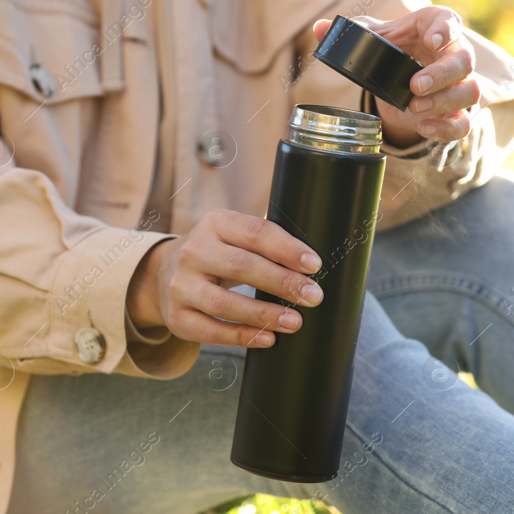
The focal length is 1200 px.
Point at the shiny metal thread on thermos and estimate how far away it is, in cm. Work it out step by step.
Location: (335, 130)
Endpoints: (289, 123), (381, 136)
Size in the image = √((381 - 289)² + (136 - 123)²) = 93 px
Physical size ≈ 5.4 cm
Depth = focal length × physical size / size in the image = 1200 × 5.4 / 93 = 69.7 cm
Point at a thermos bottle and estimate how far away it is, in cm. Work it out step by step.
Location: (345, 244)
Endpoints: (280, 479), (363, 26)
Size in the image = √((363 - 280)² + (479 - 26)²) = 461 px
Physical size ≈ 27.6 cm
Depth = focal length × physical size / size in the image = 1200 × 27.6 / 461 = 71.8 cm
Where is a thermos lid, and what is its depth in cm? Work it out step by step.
Location: (369, 61)
Endpoints: (327, 32), (412, 93)
Size in the image = √((412 - 327)² + (93 - 32)²) = 105 px
Physical size ≈ 6.3 cm
Depth = focal length × physical size / size in the image = 1200 × 6.3 / 105 = 72.0 cm
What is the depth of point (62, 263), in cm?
79.4
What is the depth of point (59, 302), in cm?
79.6
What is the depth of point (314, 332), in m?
0.719
